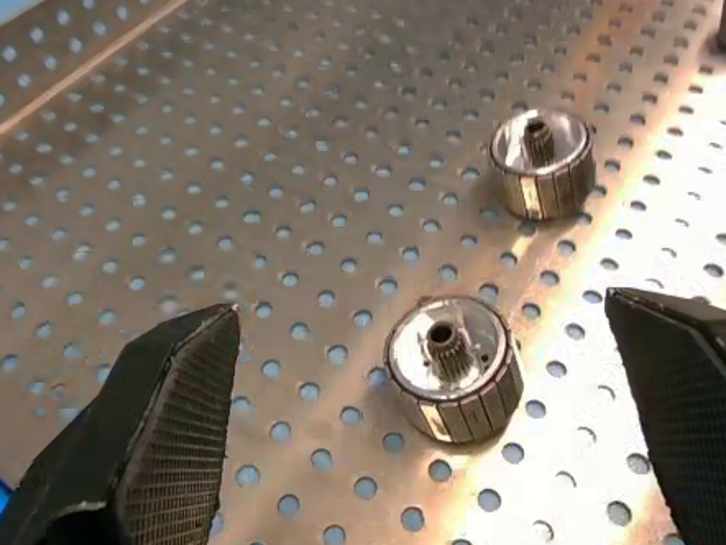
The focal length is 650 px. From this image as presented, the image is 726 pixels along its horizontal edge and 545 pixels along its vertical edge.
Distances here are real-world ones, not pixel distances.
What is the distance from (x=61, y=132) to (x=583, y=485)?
26.2 centimetres

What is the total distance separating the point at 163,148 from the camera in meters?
0.283

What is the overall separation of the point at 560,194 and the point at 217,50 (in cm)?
19.6

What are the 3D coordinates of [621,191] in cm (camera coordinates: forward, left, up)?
(23.9, -9.6, 3.0)

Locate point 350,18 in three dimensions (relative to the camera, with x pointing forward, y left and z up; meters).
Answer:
(0.332, 0.007, 0.134)

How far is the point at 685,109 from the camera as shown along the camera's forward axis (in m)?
0.266

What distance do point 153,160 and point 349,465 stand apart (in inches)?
6.39

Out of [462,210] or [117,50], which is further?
[117,50]

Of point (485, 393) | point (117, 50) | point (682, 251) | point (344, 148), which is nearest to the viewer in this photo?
point (485, 393)

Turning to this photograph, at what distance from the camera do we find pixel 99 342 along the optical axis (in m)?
0.223

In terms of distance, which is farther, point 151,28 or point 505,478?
point 151,28

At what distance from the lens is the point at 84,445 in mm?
67

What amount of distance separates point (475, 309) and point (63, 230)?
0.169m

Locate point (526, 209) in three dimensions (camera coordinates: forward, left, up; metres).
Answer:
(0.232, -0.059, 0.023)

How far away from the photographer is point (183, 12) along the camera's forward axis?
0.344m

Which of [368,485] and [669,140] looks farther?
[669,140]

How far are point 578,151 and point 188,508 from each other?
0.613 ft

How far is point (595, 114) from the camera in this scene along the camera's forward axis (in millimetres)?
267

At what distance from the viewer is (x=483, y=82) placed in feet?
0.937

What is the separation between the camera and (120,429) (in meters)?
0.068

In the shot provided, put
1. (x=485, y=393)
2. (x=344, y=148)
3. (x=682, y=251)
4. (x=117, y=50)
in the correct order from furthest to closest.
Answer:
(x=117, y=50) > (x=344, y=148) > (x=682, y=251) > (x=485, y=393)

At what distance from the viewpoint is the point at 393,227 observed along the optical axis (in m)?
0.240
